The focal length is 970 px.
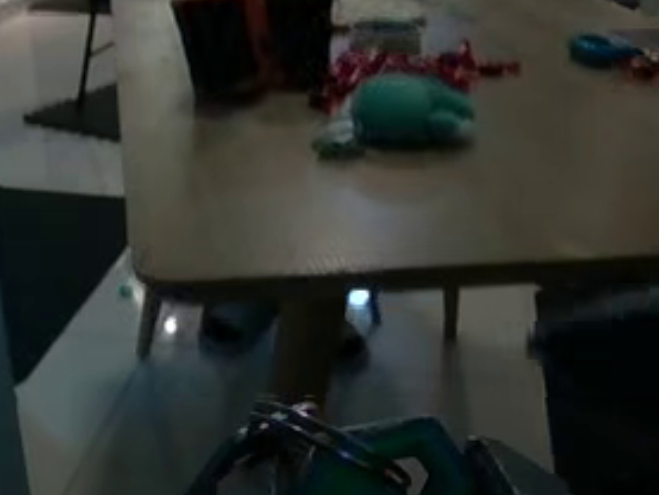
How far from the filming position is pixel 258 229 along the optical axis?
1.989ft

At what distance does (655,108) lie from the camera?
0.890 meters

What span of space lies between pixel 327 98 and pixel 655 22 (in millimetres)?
544

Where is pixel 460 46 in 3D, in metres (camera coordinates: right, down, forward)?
(0.136, -0.207, 1.044)

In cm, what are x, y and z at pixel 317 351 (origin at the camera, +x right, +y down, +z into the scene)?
(-0.9, 7.5, 69.6)

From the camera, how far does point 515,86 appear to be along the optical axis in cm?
93.6

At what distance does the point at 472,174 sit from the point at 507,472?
62.5 cm

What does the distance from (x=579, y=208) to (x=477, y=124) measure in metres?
0.186

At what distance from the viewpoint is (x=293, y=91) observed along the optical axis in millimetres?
895

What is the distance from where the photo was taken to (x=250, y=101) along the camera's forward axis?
857 mm

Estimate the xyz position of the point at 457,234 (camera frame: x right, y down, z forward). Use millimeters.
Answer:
(79, -7, 608)

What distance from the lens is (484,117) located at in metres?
0.837

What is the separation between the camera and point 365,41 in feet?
3.396

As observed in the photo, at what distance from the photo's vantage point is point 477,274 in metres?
0.575

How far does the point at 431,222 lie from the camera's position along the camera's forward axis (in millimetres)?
623
